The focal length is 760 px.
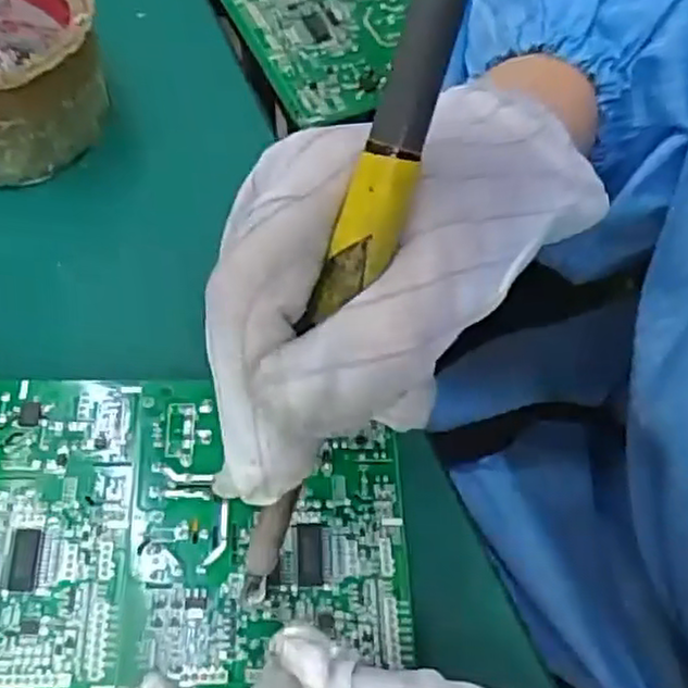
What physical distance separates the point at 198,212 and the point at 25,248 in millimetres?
71

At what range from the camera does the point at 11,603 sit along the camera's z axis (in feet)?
0.71

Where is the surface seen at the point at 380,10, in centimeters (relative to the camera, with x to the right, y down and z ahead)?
(1.9, -16.9, 38.6)

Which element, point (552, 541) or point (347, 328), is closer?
point (347, 328)

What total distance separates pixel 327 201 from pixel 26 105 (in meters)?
0.17

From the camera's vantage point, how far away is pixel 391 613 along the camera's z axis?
0.22 metres

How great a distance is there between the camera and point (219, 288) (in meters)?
0.18

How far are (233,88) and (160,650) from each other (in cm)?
24.8

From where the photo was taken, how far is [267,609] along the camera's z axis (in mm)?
221

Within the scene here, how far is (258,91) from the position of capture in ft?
1.16

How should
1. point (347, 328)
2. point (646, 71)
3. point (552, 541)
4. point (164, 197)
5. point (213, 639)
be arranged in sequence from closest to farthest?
point (347, 328) → point (213, 639) → point (646, 71) → point (164, 197) → point (552, 541)

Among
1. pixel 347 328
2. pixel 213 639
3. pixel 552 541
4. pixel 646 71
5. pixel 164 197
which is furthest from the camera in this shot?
pixel 552 541

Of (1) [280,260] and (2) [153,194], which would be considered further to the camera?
(2) [153,194]

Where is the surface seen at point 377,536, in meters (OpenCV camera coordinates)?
(0.010, 0.059, 0.235)

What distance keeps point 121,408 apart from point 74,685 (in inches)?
3.27

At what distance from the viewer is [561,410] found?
42.7cm

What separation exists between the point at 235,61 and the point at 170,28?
44 mm

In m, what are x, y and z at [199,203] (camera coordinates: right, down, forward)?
(-0.061, -0.060, 0.321)

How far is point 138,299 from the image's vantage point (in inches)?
11.66

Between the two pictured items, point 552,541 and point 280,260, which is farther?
point 552,541

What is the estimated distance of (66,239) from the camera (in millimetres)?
306

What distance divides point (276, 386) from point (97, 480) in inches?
3.87

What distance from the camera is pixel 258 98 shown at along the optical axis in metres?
0.35
